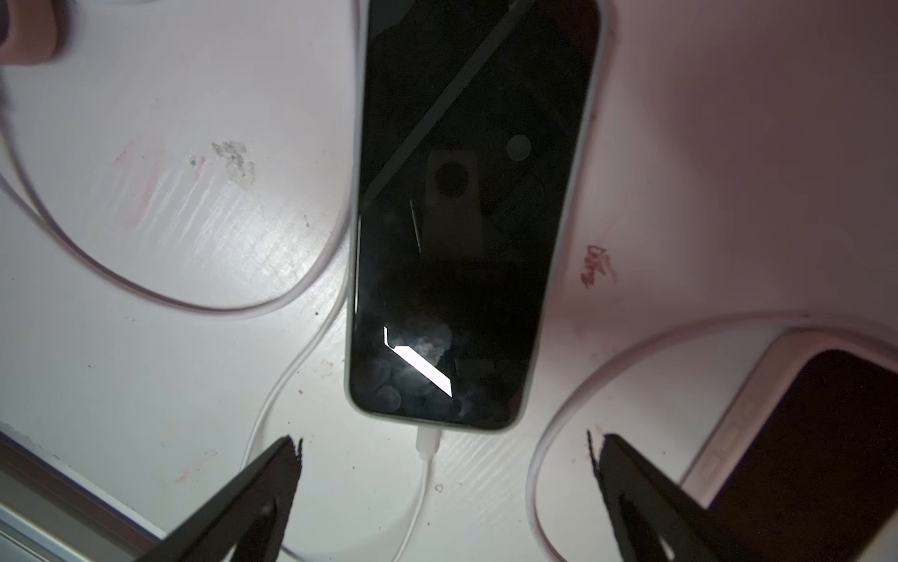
Check whether the end effector's approach axis comes within 1.8 inches of the phone @ <478, 80>. Return a boolean. Answer: false
